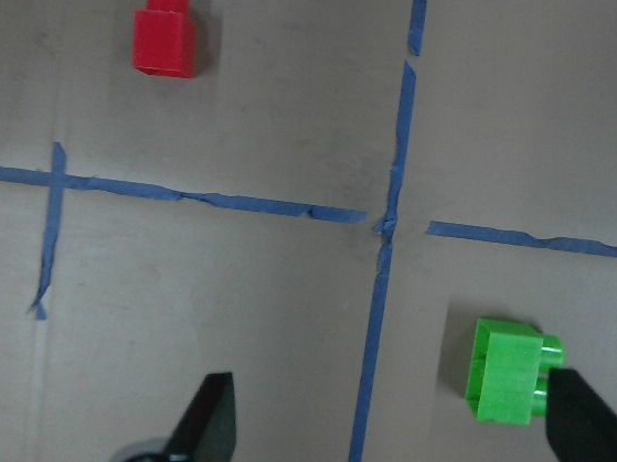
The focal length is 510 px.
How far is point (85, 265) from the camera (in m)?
0.369
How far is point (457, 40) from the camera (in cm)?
36.2
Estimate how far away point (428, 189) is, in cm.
36.9
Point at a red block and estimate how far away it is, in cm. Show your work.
Location: (165, 31)
Edge pixels: (135, 27), (196, 31)
Apparent size = sqrt((196 - 135)^2 + (31 - 27)^2) = 61 px
Actual size: about 3.8 cm
Distance = focal length * actual size / apparent size = 510 * 3.8 / 61 = 31.8 cm
